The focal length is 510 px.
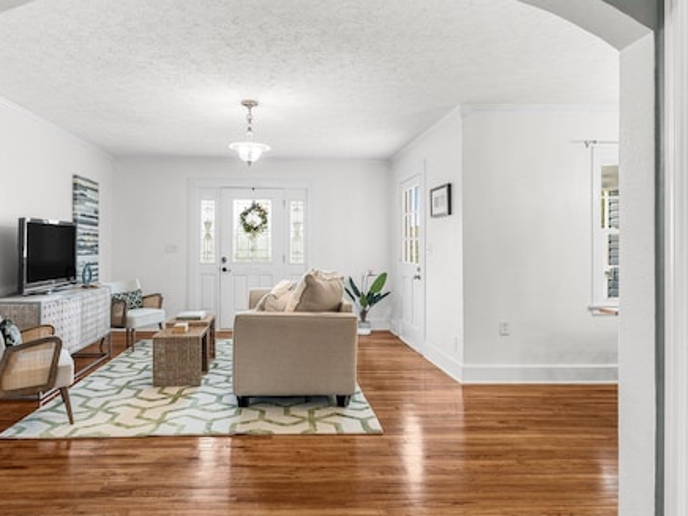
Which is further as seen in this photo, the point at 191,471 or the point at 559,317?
the point at 559,317

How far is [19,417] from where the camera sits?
131 inches

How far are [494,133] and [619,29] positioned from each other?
125 inches

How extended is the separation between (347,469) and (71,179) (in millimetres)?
4404

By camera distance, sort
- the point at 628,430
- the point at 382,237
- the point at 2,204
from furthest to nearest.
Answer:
the point at 382,237, the point at 2,204, the point at 628,430

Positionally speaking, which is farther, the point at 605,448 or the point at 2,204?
the point at 2,204

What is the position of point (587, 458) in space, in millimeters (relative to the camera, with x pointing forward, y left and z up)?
(3016, -1342, -1112)

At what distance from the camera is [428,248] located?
5567mm

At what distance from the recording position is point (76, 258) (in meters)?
5.24

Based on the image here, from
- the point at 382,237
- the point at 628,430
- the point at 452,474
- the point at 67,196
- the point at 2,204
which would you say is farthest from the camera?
the point at 382,237

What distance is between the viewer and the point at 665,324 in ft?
4.53

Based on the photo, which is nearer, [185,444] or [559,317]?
[185,444]

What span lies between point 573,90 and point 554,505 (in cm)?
307

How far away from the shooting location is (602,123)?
462 centimetres

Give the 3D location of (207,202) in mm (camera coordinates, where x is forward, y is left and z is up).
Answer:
(6913, 1883, 758)

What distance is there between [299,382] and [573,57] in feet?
9.31

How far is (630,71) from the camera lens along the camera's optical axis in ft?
4.90

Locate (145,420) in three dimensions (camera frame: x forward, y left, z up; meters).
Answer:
(3.30, 1.31, -1.07)

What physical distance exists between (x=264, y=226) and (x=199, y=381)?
126 inches

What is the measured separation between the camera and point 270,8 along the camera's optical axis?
2.59 m

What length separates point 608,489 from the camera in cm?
264

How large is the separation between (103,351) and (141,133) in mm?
2365

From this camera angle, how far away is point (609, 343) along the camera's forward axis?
468cm
